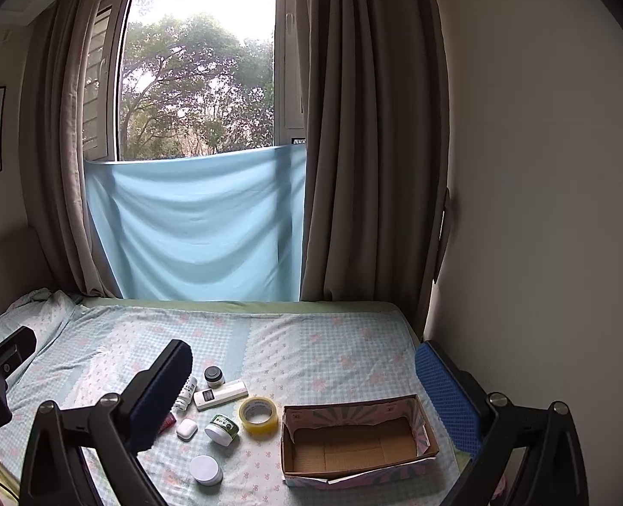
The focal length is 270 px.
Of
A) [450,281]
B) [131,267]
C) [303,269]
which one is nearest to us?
[450,281]

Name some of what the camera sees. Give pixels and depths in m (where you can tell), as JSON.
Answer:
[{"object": "wall", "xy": [538, 231]}, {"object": "tape roll", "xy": [258, 415], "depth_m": 0.584}]

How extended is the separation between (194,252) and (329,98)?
3.058 feet

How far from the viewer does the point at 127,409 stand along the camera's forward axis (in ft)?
0.190

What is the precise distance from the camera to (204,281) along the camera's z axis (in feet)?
4.178

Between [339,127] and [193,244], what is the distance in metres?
0.857

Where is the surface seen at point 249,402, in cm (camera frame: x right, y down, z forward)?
(-15.9, 38.4, 59.0)

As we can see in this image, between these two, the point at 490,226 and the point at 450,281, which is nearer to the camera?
the point at 490,226

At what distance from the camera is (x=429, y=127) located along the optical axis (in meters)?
0.831

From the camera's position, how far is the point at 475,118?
0.666 metres

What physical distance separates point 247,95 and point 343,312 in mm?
1026

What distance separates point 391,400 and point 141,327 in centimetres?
93.7

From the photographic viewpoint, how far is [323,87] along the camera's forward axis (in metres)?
0.808

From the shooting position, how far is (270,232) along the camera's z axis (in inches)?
47.46

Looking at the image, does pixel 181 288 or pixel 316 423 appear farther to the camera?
pixel 181 288

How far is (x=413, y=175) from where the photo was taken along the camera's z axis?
918mm

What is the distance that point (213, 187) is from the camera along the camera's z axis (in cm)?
111.5

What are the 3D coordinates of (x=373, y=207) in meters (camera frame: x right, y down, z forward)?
(0.237, -0.174, 0.977)
